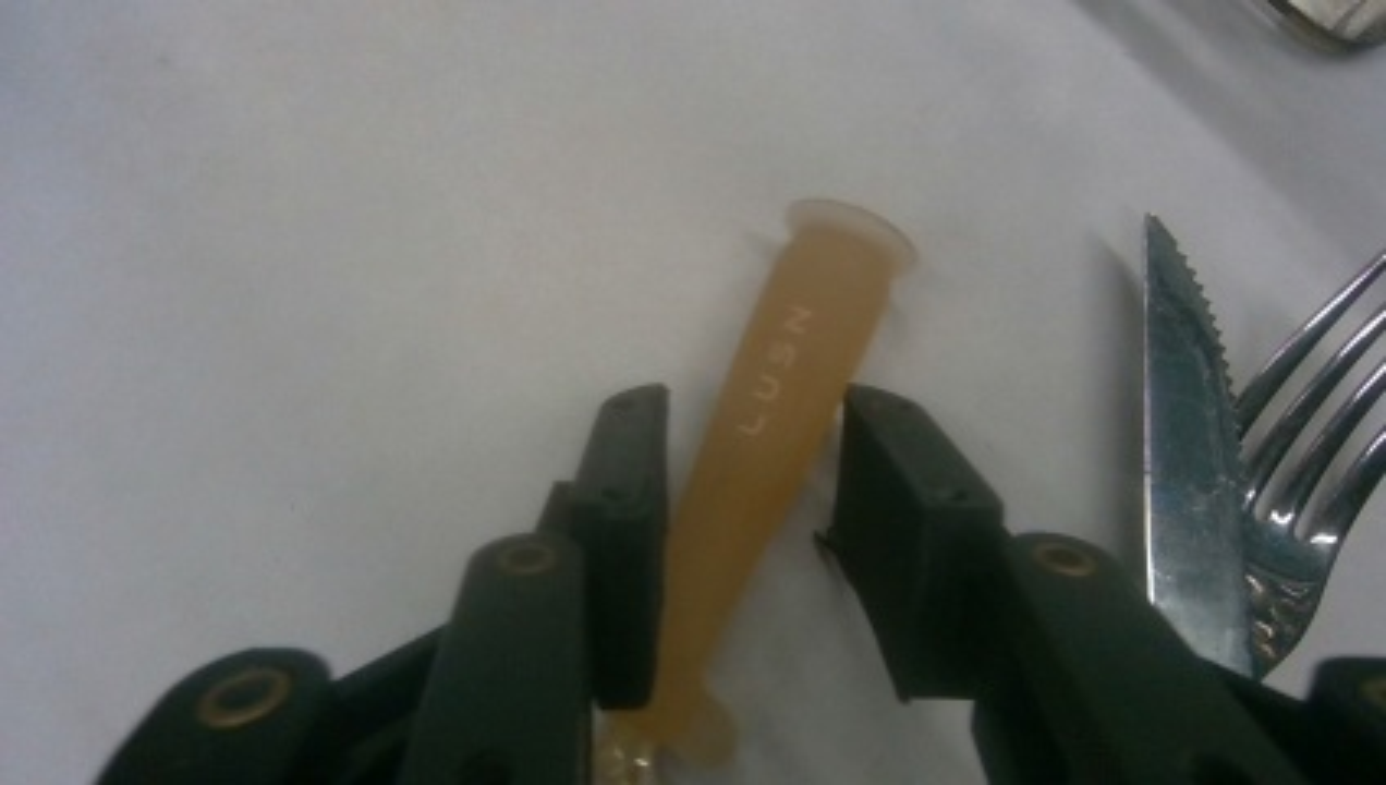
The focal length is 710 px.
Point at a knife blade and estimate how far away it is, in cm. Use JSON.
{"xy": [1194, 583], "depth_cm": 10.0}
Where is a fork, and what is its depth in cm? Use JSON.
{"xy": [1292, 541], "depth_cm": 10.7}
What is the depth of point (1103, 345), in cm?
11.7
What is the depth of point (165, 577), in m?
0.111
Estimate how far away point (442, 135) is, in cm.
12.5
